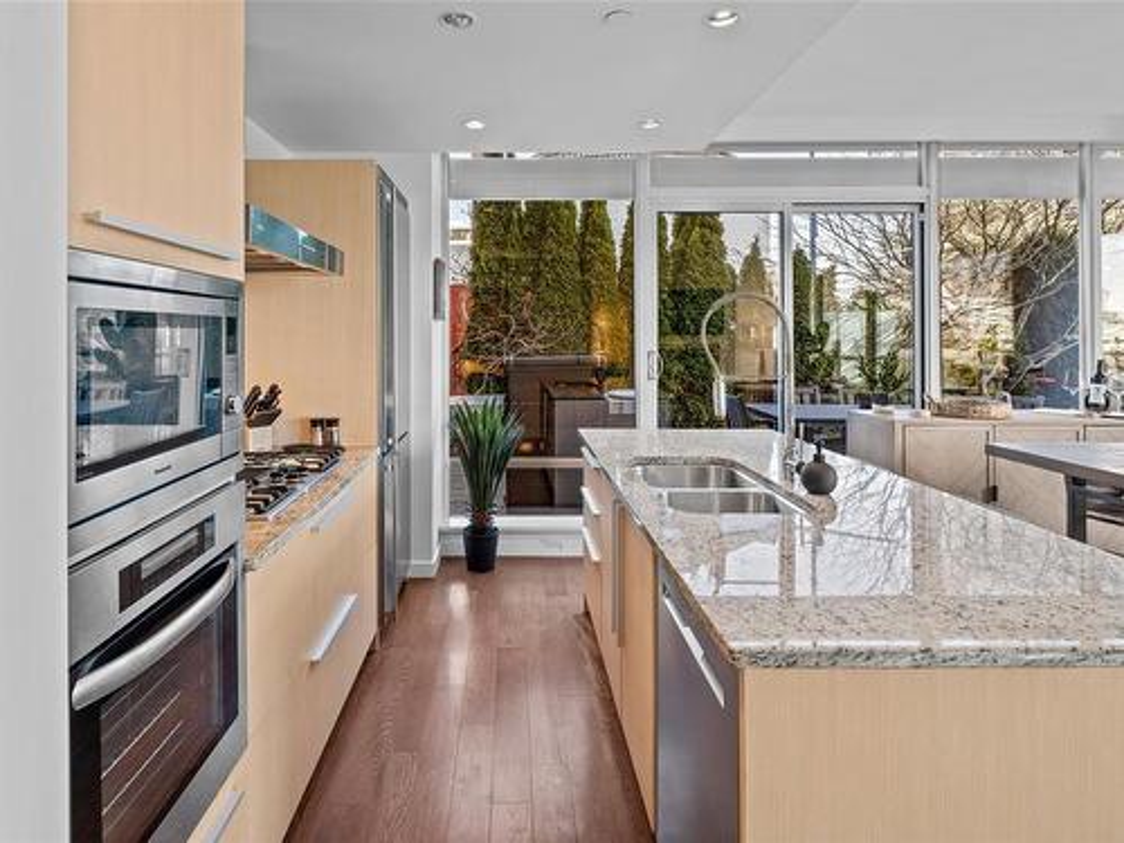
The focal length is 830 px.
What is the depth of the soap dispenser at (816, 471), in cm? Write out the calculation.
Edge pixels: (818, 440), (818, 496)
Actual span ≈ 13.8 cm
Span in the image = 496 − 440 = 56 px
Depth = focal length × actual span / span in the image = 830 × 13.8 / 56 = 204.5 cm
